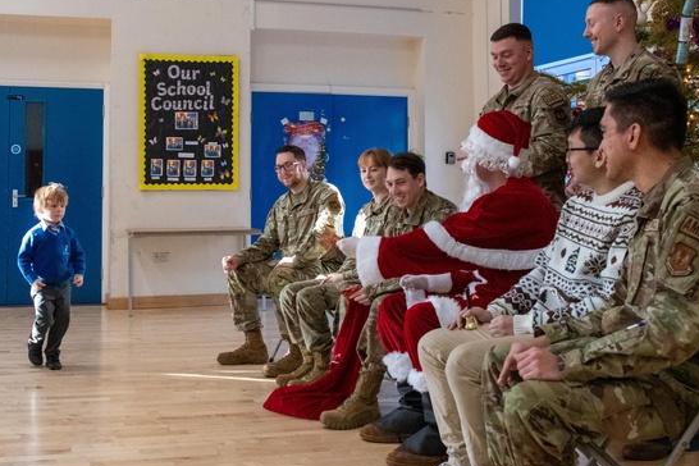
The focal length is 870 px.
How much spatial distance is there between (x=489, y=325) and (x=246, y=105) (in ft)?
19.5

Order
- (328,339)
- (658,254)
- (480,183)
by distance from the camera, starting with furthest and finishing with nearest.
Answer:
(328,339) > (480,183) > (658,254)

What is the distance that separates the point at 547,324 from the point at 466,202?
95 cm

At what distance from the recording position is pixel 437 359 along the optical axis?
8.83 ft

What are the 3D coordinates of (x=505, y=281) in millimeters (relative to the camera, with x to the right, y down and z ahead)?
(502, 152, 2905)

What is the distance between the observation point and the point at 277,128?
8.58 m

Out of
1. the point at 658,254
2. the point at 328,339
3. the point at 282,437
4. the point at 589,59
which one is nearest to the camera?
the point at 658,254

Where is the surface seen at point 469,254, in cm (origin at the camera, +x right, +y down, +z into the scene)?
(38, 6, 282)

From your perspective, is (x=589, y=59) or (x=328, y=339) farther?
(x=589, y=59)

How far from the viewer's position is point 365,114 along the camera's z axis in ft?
29.0

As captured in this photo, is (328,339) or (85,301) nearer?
(328,339)

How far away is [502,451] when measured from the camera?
2299mm

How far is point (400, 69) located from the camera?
8988 millimetres

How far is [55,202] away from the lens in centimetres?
490

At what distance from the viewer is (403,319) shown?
10.7 ft

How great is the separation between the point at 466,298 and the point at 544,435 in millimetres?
969

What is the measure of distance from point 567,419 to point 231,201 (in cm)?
643

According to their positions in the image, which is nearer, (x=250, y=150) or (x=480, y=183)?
(x=480, y=183)

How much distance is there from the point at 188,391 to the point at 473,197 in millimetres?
2054

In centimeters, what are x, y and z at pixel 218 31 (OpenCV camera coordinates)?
(-124, -191, 803)

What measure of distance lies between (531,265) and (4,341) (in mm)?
4362

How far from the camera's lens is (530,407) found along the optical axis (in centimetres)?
198

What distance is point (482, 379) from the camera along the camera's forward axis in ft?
7.95
